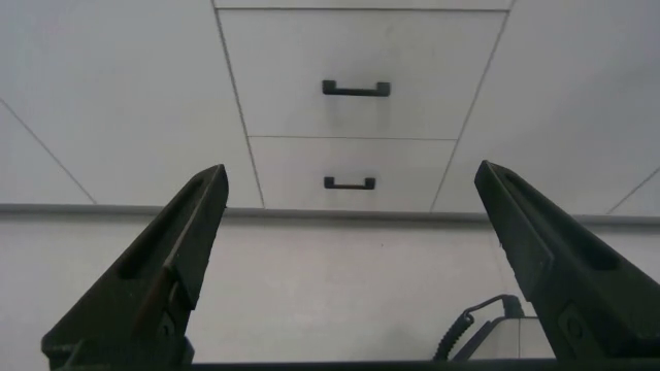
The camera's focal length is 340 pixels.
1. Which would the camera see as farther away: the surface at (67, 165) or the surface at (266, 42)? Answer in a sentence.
In terms of distance to the camera, between the surface at (67, 165) and the surface at (266, 42) the larger belongs to the surface at (67, 165).
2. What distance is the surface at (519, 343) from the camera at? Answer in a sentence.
From the lens, the surface at (519, 343) is about 17.9 inches away.
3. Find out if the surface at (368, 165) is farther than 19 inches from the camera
Yes
